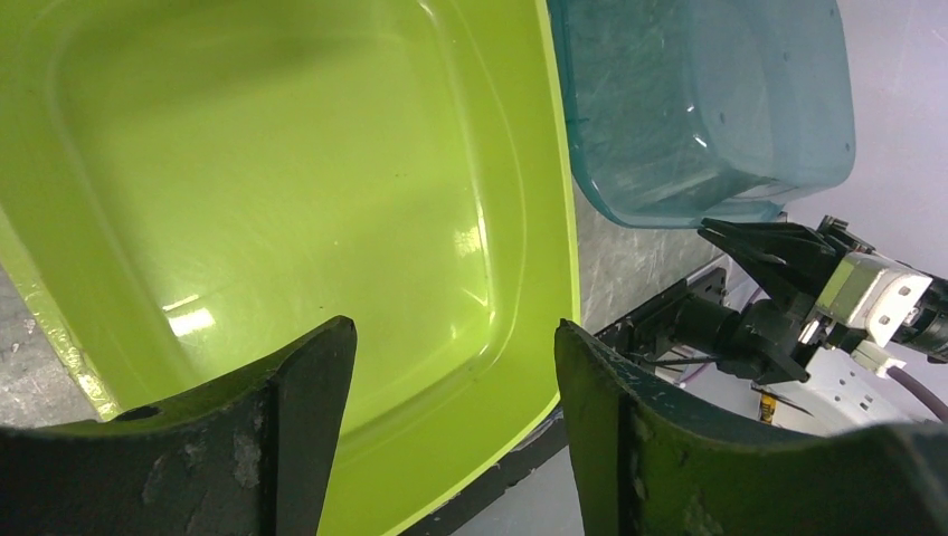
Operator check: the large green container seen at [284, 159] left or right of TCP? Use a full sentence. The lateral correction needed for the large green container seen at [284, 159] is to the left.
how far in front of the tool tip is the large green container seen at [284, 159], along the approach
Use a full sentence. Ignoring sideways offset, the large green container seen at [284, 159] is ahead of the fingertips along the approach axis by 15.5 cm.
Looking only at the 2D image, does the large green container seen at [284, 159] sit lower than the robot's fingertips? No.
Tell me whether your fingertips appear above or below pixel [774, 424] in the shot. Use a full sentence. The fingertips appear above pixel [774, 424] in the shot.
